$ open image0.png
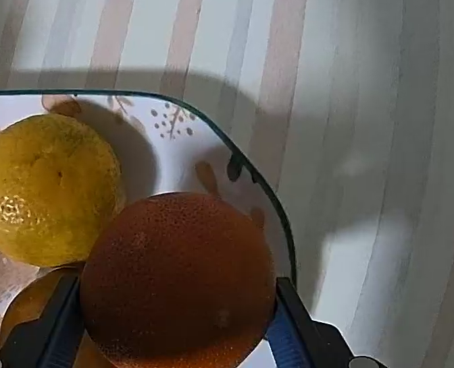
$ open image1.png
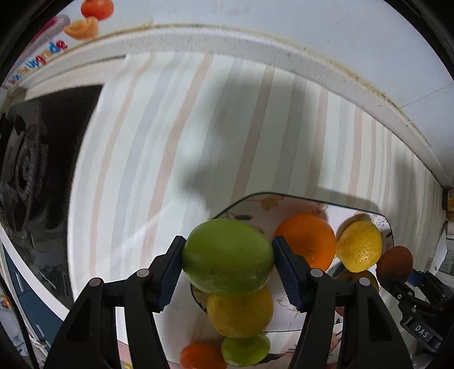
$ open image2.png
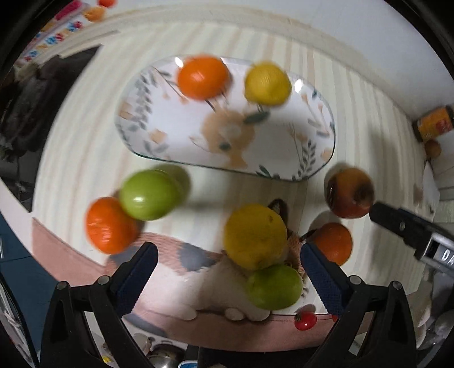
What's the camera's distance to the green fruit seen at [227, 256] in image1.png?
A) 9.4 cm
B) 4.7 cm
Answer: A)
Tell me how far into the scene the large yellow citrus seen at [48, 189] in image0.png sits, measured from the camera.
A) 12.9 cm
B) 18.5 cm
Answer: A)
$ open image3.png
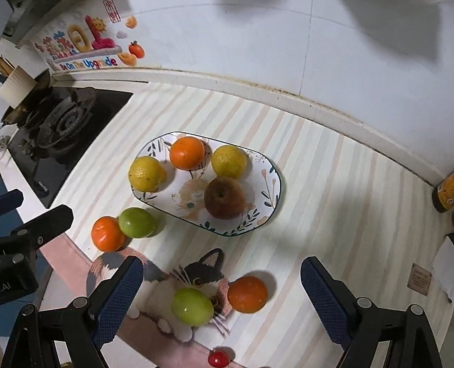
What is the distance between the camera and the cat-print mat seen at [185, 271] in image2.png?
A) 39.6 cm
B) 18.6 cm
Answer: B)
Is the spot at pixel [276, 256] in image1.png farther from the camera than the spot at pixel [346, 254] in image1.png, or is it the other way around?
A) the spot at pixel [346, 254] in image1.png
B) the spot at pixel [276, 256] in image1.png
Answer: A)
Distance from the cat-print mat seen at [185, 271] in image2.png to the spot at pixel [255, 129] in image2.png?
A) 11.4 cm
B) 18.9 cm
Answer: B)
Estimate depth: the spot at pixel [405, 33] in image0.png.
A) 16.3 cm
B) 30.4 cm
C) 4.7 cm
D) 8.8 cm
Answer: A)
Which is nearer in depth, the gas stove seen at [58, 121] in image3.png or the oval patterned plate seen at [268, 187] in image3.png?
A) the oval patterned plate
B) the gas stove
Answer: A)
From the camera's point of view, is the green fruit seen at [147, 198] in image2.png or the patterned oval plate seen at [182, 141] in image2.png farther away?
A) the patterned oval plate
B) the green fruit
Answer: A)
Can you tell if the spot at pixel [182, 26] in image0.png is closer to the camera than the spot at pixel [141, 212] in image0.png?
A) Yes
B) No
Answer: B)
